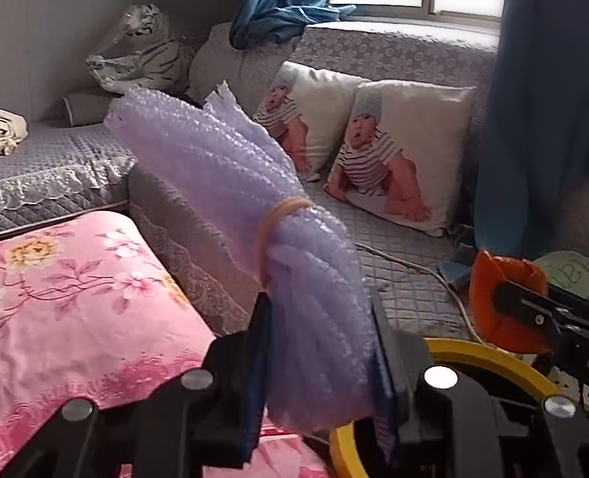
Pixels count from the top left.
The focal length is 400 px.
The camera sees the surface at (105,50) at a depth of 1.7m.
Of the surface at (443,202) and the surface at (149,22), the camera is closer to the surface at (443,202).
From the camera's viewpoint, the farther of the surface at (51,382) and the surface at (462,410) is the surface at (51,382).
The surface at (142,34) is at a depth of 1.7m.
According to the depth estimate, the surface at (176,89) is 2.0m from the camera.
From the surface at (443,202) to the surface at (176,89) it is 1.7m.
